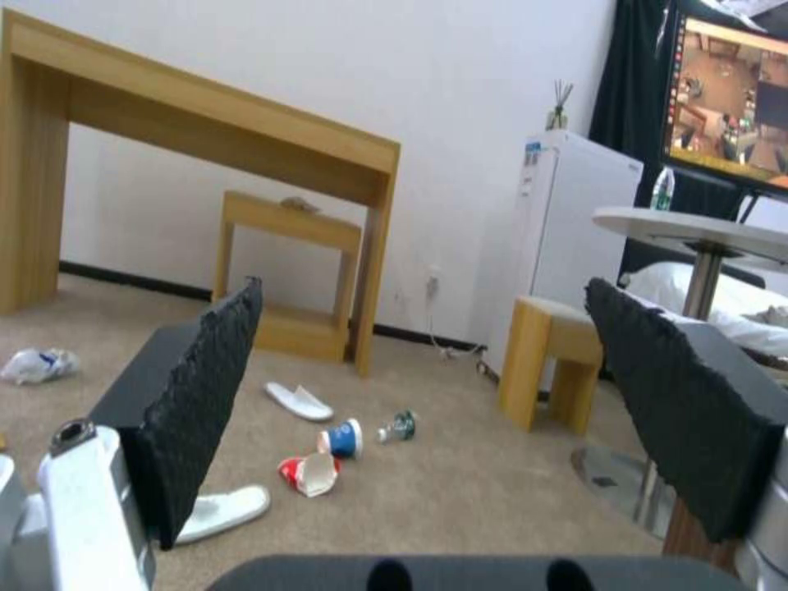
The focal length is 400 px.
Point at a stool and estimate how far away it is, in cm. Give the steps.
Pixel: (548, 329)
Endpoints: (504, 359), (596, 376)
Apparent size = √((596 - 504)² + (376 - 359)²) = 94 px
Actual size ≈ 40.0 cm
Depth = focal length × actual size / apparent size = 400 × 40.0 / 94 = 170.2 cm
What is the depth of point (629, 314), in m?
0.109
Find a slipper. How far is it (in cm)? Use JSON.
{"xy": [300, 400], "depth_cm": 130.9}
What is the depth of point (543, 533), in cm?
108.6
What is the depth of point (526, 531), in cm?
107.3
